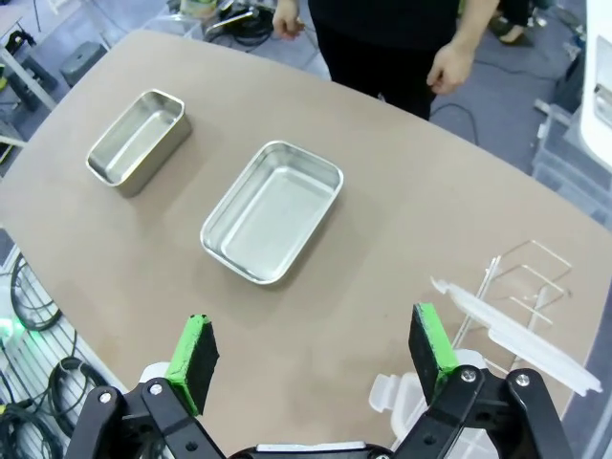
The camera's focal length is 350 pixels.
Between point (229, 229) and point (255, 204), what's the distance? I need it in m.

0.053 metres.

For this photo, is point (549, 78) or point (518, 284) closer to the camera?

Point (518, 284).

What distance separates point (255, 204) from the camera? I need it in m.

0.502 metres.

Is it point (335, 125) or point (433, 363) that's closer to the camera?

Point (433, 363).

Can you tell how far point (229, 229) is from the camera? I need it in m.

0.491 metres.

Is point (342, 338) out past 0.9 metres from the camera? Yes or no?

No.

Using depth, how far is point (549, 78) from point (433, 363)? I need it in m.

2.334 metres.

